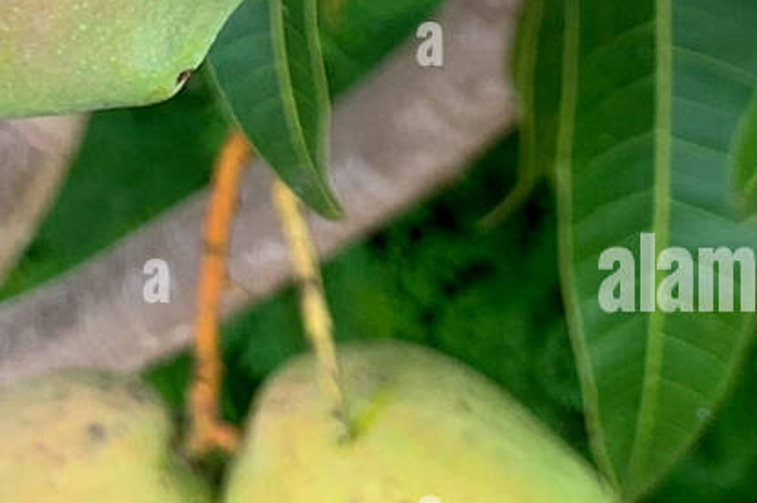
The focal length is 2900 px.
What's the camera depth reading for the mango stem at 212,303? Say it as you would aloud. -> Sixty-two centimetres.
